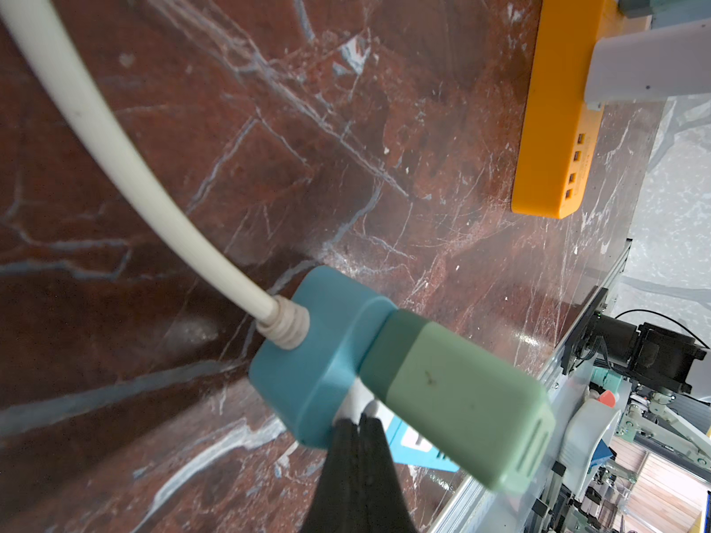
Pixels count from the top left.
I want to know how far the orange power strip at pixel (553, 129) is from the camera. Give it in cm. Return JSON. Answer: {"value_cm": 17.9}
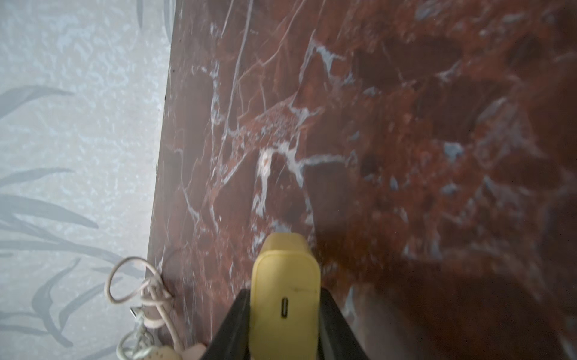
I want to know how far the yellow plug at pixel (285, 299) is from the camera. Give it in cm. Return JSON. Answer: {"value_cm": 8.0}
